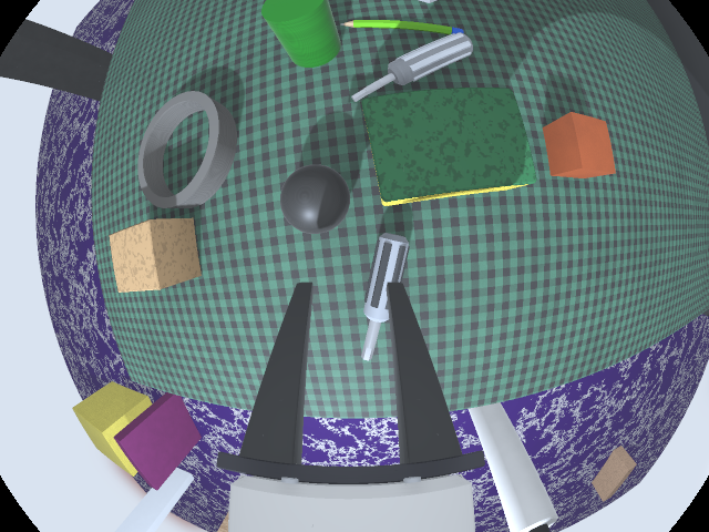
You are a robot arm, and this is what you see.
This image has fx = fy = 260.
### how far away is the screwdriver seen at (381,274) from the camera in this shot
0.145 metres

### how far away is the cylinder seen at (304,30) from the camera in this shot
0.102 metres

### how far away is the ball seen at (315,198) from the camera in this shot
0.122 metres

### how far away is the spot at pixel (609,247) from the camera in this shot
0.137 metres

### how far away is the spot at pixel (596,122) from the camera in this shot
0.093 metres

